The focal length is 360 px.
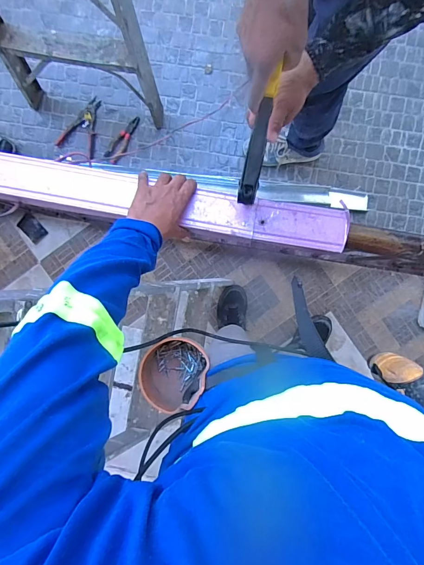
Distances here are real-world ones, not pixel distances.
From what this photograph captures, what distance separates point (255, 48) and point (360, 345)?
1.26 m

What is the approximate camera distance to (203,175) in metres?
1.37

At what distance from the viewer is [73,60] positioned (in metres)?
1.10

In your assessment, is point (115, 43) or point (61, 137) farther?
point (61, 137)

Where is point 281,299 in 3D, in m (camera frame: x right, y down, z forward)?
(0.279, 0.070, 1.435)

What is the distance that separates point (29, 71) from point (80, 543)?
154.9 centimetres

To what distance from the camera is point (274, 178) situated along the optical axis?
54.38 inches

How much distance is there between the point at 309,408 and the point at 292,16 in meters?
0.40

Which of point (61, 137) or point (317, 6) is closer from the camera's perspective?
point (317, 6)

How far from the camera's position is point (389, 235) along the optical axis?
622 millimetres

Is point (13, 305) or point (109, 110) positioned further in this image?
point (109, 110)

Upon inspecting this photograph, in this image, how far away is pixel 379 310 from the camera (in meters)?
1.42

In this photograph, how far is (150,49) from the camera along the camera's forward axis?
4.533ft

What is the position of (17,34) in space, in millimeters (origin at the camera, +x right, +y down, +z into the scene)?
(-605, -773, 1117)

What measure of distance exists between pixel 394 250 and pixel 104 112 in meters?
1.23

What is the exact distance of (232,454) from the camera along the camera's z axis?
9.50 inches

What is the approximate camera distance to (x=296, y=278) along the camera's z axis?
142.8 centimetres

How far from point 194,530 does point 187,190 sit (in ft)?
1.62

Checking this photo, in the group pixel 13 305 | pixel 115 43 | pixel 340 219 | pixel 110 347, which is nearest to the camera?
pixel 110 347

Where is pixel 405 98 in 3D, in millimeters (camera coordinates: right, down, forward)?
(728, -694, 1351)

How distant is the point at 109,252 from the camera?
45.2cm

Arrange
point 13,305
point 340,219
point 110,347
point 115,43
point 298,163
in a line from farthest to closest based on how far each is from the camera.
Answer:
point 298,163, point 115,43, point 340,219, point 13,305, point 110,347

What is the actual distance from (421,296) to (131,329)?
1.15 m
